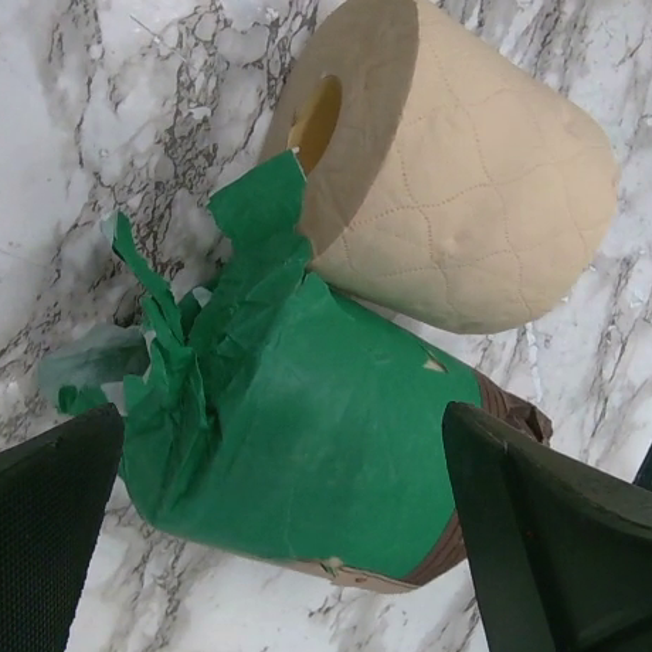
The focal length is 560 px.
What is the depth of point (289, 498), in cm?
18.6
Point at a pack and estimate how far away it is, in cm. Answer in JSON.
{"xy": [305, 425], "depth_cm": 18.2}
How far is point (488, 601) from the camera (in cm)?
11.6
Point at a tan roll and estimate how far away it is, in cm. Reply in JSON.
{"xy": [461, 184], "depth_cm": 18.0}
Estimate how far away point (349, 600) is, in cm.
33.5
